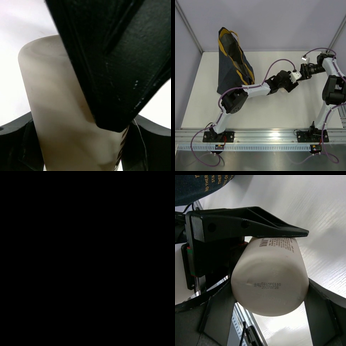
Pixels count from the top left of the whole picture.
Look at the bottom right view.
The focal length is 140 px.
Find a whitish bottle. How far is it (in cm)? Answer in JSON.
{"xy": [269, 282], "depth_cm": 10.9}
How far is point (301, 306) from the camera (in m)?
0.294
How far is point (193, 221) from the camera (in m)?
0.108
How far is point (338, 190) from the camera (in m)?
0.221
